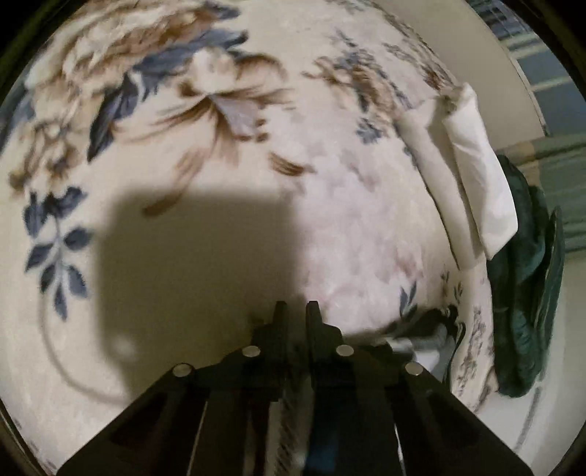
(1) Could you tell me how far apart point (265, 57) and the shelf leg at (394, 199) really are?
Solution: I'd need a view that shows the shelf leg, and this one doesn't.
(2) Do you see a folded white cloth anywhere? Reply YES or NO.
Solution: YES.
(3) Depth order question: does point (400, 162) come after point (275, 104) going away from the camera? Reply YES or NO.
Solution: YES.
(4) Need to know the nearer one: point (468, 223) or point (284, 81).
Solution: Point (284, 81).
